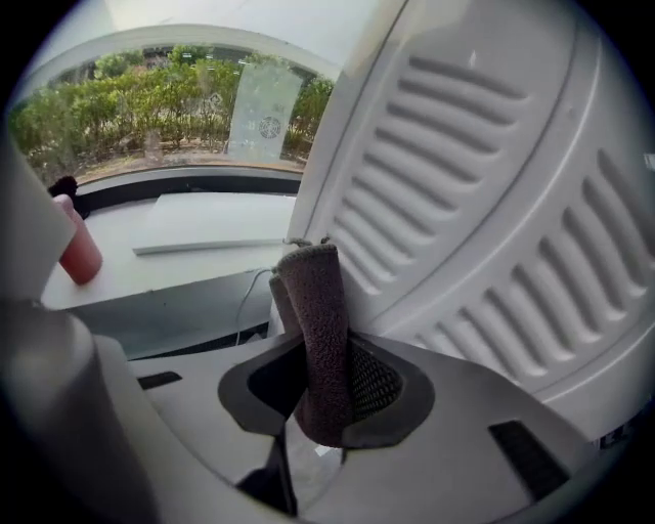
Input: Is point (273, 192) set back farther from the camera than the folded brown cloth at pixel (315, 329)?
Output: yes
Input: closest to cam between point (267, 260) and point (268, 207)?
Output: point (267, 260)
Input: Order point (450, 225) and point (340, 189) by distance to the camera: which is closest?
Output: point (450, 225)
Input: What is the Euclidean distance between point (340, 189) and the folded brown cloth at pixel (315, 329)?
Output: approximately 0.091 metres
